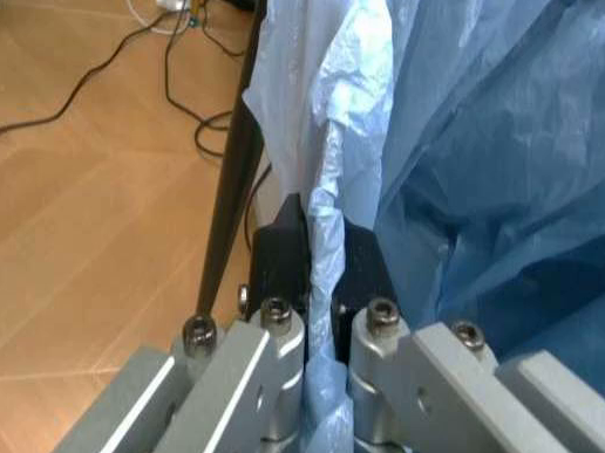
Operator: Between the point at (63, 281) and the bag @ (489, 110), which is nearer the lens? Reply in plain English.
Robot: Looks like the bag @ (489, 110).
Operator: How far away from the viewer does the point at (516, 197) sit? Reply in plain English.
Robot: Its depth is about 19.3 cm.
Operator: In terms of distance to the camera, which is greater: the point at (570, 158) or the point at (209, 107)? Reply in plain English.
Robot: The point at (209, 107) is deeper.
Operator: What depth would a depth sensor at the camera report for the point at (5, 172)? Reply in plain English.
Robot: I'd estimate 78.1 cm.
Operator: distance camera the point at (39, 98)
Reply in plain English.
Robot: 88.0 cm or so.
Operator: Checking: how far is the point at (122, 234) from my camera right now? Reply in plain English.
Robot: I'd estimate 80.3 cm.
